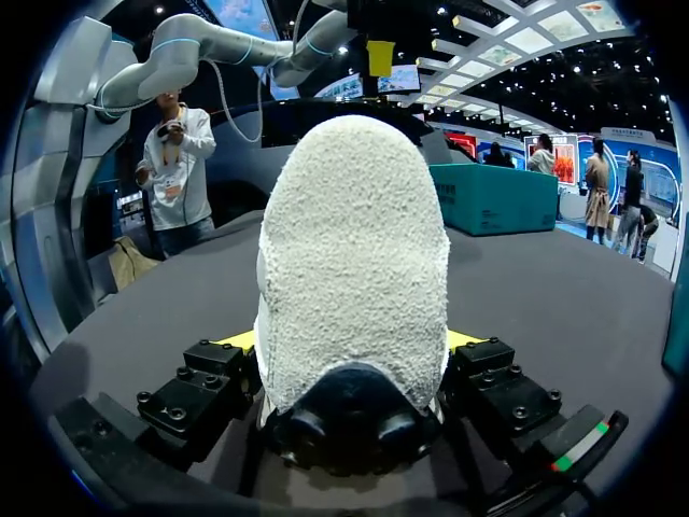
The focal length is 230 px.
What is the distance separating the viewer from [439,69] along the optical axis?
15.072 feet

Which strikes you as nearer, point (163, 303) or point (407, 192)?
point (407, 192)

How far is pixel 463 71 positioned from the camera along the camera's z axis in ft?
14.42

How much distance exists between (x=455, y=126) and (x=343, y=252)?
300.56 inches

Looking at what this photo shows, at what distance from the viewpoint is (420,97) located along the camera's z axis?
5729mm

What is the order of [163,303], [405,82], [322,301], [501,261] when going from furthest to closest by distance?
[405,82]
[501,261]
[163,303]
[322,301]

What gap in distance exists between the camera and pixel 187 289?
0.24 meters

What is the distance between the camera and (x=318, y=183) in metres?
0.07

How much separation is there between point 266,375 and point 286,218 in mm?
52

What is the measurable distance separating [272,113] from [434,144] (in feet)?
7.42

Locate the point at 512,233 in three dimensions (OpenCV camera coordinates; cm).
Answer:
(35.5, -3.3, 40.4)

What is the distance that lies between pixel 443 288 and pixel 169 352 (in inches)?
7.94

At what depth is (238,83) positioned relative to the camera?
8.872 feet

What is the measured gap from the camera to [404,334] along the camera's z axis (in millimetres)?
61

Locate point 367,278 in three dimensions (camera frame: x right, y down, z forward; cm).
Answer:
(0.5, 0.8, 6.1)

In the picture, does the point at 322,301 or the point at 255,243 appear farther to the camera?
the point at 255,243

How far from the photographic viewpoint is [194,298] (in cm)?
21.7

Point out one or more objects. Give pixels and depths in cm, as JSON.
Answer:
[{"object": "shoe", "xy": [354, 270], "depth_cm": 6.1}]
